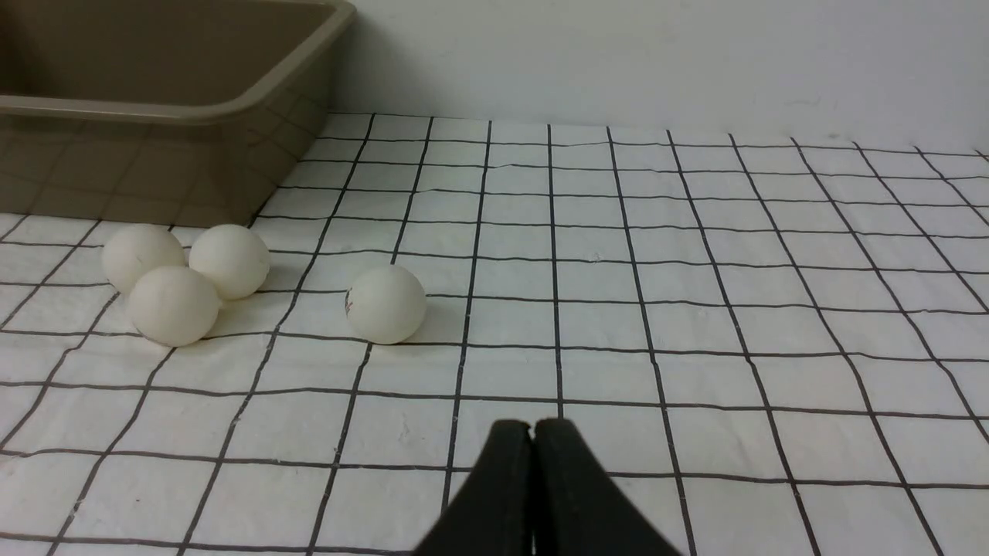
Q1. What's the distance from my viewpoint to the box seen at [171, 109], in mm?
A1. 368mm

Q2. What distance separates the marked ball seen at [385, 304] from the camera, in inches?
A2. 13.3in

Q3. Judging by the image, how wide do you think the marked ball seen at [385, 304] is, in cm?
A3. 4.0cm

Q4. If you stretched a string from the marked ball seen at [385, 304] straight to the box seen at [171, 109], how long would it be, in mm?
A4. 157mm

